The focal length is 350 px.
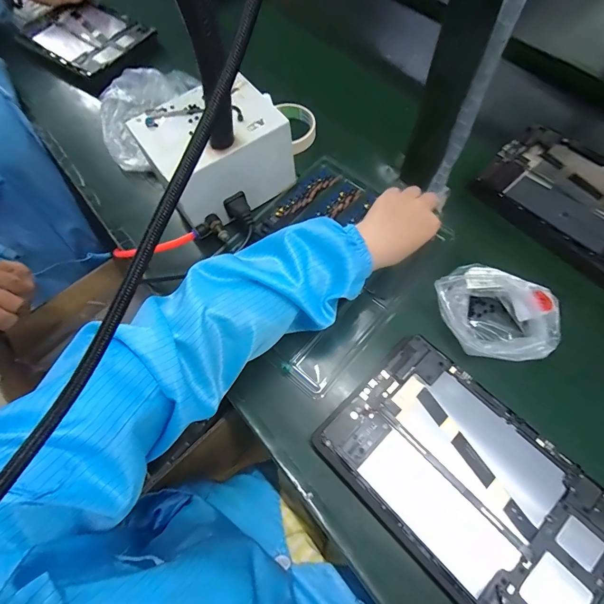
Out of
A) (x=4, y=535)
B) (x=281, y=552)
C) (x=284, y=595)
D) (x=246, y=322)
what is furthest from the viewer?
(x=281, y=552)

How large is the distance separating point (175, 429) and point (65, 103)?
66.1 cm

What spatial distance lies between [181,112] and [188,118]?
0.061 feet

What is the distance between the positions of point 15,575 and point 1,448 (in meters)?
0.07

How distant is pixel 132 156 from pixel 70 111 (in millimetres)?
221

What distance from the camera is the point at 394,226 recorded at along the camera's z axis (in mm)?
356

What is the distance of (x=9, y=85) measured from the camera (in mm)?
596

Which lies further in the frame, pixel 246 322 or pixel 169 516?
pixel 169 516

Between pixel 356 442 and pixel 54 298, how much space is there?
2.004 feet

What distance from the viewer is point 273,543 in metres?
0.43

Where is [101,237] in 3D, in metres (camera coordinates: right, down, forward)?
(-0.445, -0.144, 0.772)

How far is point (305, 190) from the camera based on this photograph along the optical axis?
490 millimetres

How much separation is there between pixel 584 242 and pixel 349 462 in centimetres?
37.6

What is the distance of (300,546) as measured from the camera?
1.403ft

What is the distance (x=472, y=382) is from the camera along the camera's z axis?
34.7 centimetres

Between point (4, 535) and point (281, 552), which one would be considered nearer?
point (4, 535)

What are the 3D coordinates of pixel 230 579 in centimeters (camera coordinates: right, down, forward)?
(-6.0, 23.5, 29.4)

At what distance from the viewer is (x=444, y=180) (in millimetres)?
427

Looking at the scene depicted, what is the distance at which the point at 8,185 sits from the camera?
55.3cm

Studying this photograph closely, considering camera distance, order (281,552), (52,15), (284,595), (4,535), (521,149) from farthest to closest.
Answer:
(52,15)
(521,149)
(281,552)
(284,595)
(4,535)

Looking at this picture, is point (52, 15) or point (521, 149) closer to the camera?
point (521, 149)

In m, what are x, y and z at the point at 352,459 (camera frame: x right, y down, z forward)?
(0.047, 0.146, 0.324)

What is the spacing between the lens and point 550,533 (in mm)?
293
